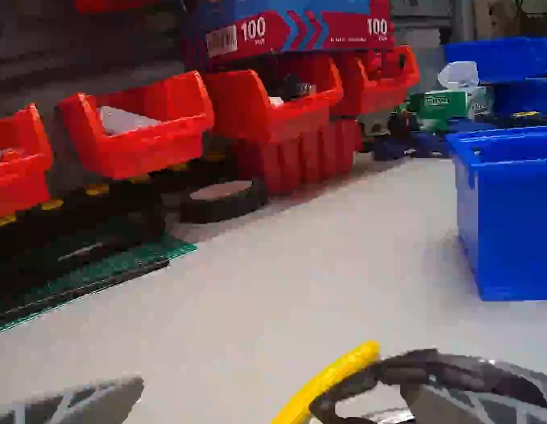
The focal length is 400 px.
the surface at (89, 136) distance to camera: 12.1 inches
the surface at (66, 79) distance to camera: 17.4 inches
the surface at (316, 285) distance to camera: 10.1 inches
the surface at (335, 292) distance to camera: 9.6 inches
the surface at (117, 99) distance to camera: 17.5 inches
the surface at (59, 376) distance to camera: 8.0 inches
